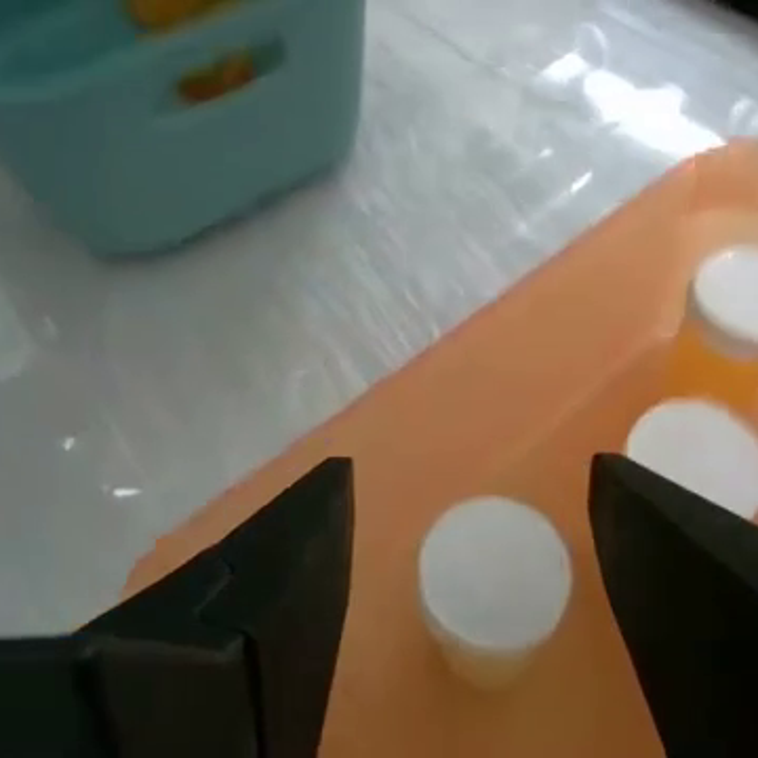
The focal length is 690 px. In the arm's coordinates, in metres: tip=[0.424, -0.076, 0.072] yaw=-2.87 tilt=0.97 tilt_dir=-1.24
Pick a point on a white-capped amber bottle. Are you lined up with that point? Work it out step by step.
White-capped amber bottle: at (491, 582)
Going straight down, the gripper lands at: (485, 524)
Offset right in the image ≈ 0.001 m
Offset up in the image ≈ -0.010 m
Image right, in the arm's axes = (cos(yaw), sin(yaw)) = (cos(-2.87), sin(-2.87)) = (-0.963, -0.268)
Image up, in the arm's axes = (-sin(yaw), cos(yaw)) = (0.268, -0.963)
Move = offset right * image right + offset up * image up = 0.001 * (-0.963, -0.268) + (-0.010) * (0.268, -0.963) = (-0.004, 0.009) m
Goal = tip + move = (0.424, -0.076) + (-0.004, 0.009) = (0.420, -0.067) m
Distance to move = sqrt((-0.004)^2 + 0.009^2) = 0.010 m
Lined up (within 0.02 m)? 0.010 < 0.02, so yes
